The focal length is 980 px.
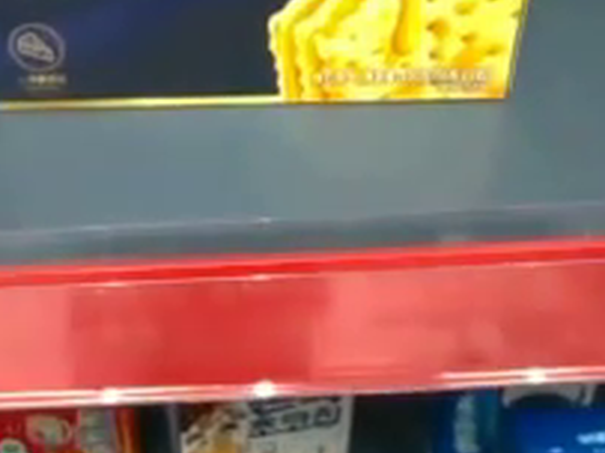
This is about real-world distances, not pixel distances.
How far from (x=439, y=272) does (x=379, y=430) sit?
0.442 metres

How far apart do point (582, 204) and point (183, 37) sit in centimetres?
12.1

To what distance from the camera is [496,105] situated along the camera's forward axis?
30.6cm

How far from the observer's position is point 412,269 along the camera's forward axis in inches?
10.51

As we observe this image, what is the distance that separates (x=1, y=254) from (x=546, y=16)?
203 millimetres

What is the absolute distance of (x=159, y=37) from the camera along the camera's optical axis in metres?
0.282

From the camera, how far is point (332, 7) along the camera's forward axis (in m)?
0.281

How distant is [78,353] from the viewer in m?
0.260

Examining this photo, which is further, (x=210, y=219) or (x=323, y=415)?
(x=323, y=415)

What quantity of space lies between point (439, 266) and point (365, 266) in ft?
0.066

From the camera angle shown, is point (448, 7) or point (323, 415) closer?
point (448, 7)

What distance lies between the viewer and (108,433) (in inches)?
24.55

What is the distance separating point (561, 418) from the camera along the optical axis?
0.564 meters

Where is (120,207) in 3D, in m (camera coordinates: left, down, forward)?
(0.050, -0.005, 0.264)

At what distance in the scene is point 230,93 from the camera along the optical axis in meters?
0.297

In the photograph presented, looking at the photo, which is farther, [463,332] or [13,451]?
[13,451]

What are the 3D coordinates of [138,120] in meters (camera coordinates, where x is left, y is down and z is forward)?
(0.050, -0.032, 0.292)

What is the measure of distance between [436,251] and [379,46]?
0.065 meters

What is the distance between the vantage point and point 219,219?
26.3 centimetres

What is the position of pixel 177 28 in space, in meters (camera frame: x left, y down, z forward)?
(0.037, -0.058, 0.281)
